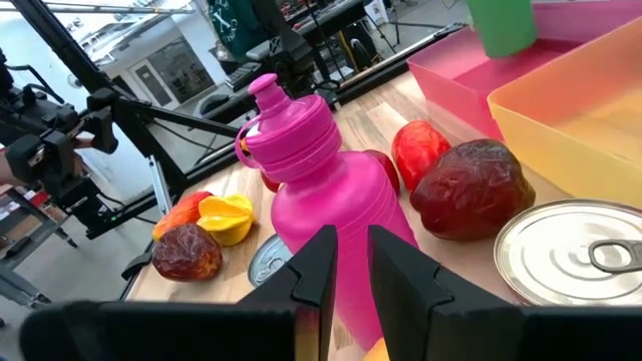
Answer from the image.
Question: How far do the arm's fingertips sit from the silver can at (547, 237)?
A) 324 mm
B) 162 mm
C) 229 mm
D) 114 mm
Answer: B

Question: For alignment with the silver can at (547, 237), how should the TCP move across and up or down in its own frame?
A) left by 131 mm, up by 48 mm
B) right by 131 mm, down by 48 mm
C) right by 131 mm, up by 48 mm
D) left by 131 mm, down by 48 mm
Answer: B

